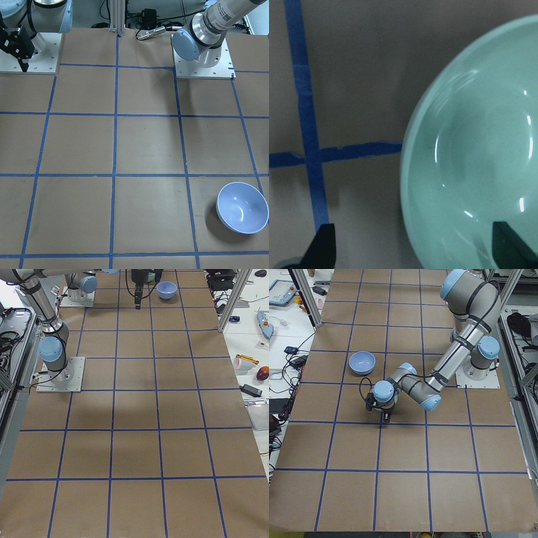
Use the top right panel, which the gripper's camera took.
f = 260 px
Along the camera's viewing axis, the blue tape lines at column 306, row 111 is 0.166 m out.
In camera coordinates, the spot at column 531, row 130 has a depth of 0.185 m.
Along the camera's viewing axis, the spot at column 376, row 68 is 0.172 m out.
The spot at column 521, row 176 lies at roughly 0.191 m from the camera.
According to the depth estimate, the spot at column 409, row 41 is 0.173 m from the camera.
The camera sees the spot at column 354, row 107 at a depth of 0.173 m.
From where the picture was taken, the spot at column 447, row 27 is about 0.177 m away.
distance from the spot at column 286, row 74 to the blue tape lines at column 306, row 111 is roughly 0.026 m
